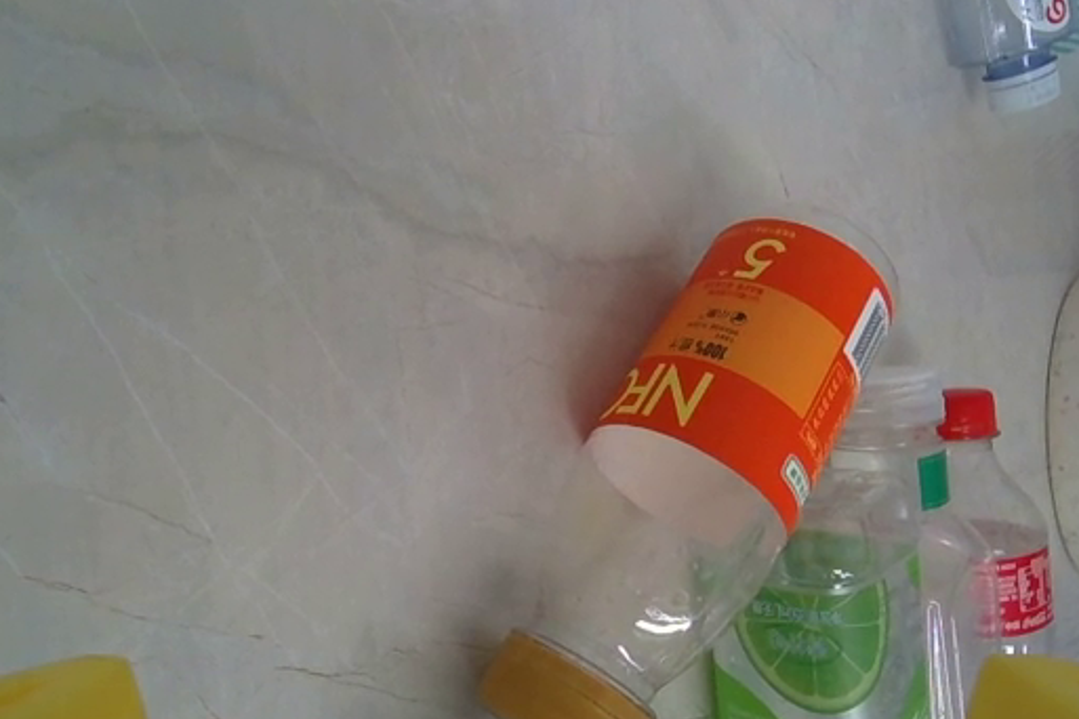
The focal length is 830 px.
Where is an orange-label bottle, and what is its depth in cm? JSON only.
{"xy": [749, 373], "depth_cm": 20.4}
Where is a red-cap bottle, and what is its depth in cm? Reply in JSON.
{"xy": [991, 501], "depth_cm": 32.2}
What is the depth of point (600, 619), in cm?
18.9
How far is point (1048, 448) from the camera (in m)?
0.51
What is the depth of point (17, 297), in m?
0.14
